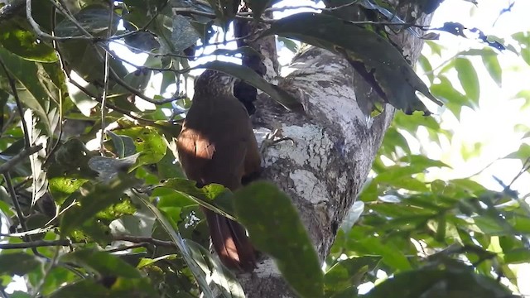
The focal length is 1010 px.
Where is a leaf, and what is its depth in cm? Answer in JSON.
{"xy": [361, 54], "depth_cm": 94.5}
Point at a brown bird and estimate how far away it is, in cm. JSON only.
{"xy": [220, 157], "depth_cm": 124.9}
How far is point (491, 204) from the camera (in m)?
0.68
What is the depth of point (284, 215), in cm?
66.7
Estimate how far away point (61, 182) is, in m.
0.98
